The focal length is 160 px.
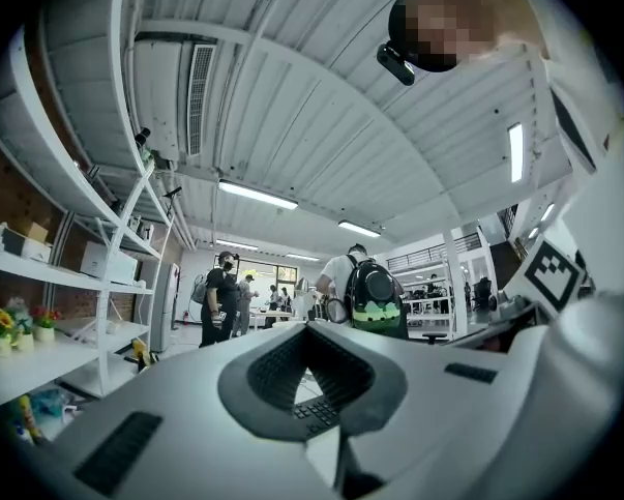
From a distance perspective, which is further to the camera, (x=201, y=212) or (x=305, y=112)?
(x=201, y=212)

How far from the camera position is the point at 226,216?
3.421m

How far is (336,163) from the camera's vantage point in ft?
6.819

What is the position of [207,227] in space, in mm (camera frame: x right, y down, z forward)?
(-2715, -586, 3571)

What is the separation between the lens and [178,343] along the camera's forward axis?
2268 millimetres

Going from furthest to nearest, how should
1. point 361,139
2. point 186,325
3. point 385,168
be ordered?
1. point 186,325
2. point 385,168
3. point 361,139

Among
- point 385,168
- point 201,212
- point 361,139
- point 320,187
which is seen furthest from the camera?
point 201,212

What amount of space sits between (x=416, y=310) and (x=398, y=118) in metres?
5.084

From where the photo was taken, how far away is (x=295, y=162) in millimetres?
2057

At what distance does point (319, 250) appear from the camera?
5.233 m

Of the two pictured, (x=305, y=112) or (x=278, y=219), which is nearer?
(x=305, y=112)

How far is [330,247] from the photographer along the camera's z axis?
5.239m

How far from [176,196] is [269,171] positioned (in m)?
1.648

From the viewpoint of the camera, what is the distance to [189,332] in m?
3.173

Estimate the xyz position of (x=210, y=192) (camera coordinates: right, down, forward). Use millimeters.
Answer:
(-1921, -1100, 2534)

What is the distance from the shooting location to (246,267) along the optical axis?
4958mm

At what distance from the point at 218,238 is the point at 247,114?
12.469ft

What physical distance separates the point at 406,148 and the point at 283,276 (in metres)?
4.875

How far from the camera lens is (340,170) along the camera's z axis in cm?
221.1

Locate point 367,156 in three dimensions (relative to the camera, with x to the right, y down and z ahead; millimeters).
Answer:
(794, -1306, 1938)

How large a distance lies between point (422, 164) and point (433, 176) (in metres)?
0.380

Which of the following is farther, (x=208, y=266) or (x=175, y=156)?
(x=208, y=266)

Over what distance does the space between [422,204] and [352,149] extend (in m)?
2.130
